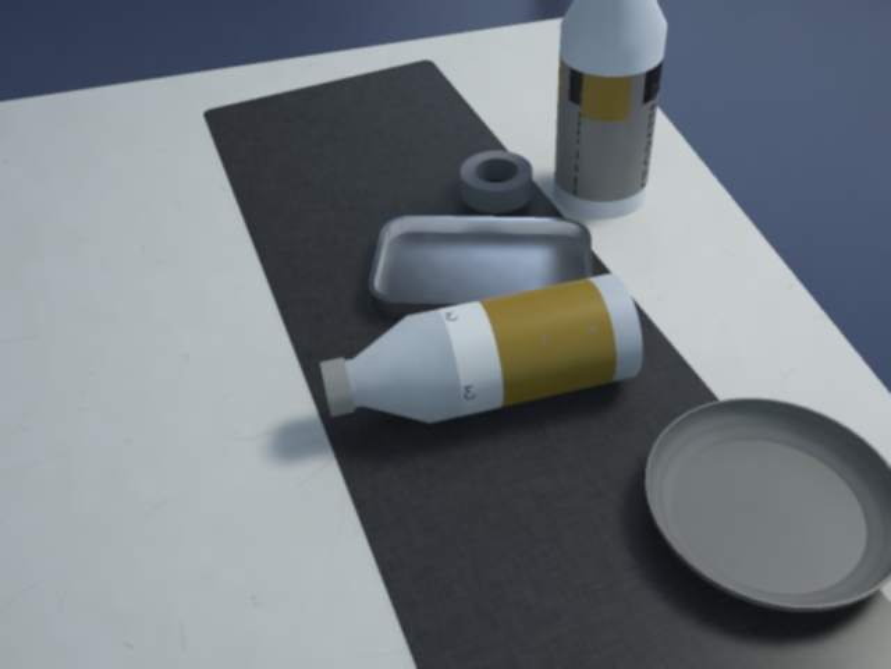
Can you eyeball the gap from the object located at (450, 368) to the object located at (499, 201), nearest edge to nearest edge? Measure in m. 0.13
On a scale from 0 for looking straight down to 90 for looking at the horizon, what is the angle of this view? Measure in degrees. 46
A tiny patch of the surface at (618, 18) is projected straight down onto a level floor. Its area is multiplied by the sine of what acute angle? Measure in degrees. 29
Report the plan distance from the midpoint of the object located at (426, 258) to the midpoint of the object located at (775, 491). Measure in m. 0.24
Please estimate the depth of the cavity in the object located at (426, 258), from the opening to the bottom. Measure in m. 0.01
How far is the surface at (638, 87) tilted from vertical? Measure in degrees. 0
